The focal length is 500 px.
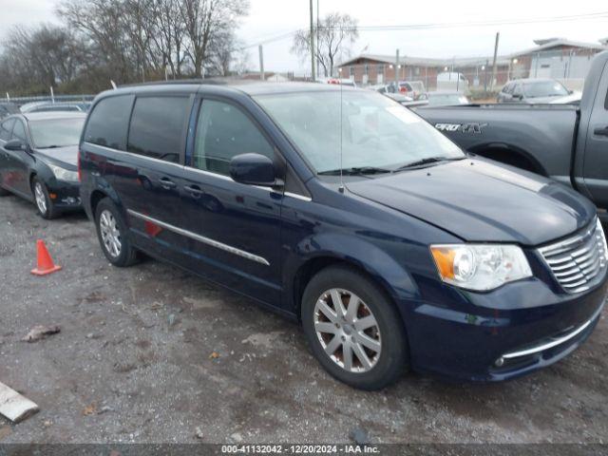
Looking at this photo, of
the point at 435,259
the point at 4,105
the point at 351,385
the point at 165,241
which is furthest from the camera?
the point at 4,105

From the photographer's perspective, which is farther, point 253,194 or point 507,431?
point 253,194

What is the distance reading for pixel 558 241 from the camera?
266 cm

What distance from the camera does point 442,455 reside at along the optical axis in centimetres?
250

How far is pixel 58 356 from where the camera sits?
140 inches

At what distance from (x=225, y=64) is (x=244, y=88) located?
4338 cm

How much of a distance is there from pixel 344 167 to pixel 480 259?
1.12 m

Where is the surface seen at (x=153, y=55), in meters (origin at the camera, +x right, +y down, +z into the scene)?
(-13.07, -14.97, 43.06)

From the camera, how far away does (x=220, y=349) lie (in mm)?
3580

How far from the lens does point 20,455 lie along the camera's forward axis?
257 centimetres

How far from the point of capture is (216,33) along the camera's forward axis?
43.9 metres

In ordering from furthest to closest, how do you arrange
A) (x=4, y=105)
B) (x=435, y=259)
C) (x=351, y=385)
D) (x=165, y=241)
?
(x=4, y=105) > (x=165, y=241) > (x=351, y=385) > (x=435, y=259)

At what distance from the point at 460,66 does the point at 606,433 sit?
46.5m

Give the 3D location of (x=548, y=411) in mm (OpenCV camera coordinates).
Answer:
(1392, 1046, 2822)

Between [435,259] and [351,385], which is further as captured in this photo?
[351,385]

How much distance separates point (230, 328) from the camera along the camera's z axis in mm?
3875

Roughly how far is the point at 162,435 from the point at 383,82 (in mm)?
41821

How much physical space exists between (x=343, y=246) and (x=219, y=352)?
1354 mm

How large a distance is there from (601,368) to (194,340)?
2.80 meters

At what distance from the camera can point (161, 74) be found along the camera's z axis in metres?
43.1

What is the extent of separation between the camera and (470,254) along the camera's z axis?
2.47m

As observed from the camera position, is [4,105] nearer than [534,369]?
No

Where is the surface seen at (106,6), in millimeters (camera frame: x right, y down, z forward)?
(-16071, -18084, 40438)
